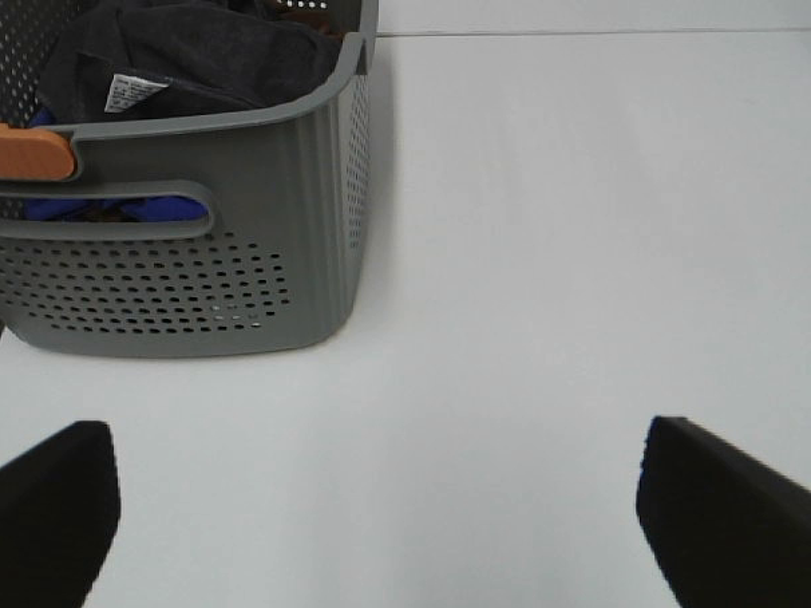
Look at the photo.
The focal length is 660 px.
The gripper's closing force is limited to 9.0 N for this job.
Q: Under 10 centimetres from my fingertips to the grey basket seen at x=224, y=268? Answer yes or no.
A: no
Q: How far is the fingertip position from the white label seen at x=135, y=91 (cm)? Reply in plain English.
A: Close to 37.9 centimetres.
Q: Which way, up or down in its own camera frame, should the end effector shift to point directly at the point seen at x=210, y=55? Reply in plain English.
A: Head up to aim at the point seen at x=210, y=55.
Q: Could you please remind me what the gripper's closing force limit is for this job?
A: The closing force limit is 9.0 N.
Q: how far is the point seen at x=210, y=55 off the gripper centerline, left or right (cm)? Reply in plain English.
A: 11.7 centimetres left, more or less.
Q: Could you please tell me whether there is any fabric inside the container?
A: Yes, there is fabric inside the container.
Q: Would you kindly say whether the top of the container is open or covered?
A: The top of the container is open.
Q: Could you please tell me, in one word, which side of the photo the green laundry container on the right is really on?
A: Left
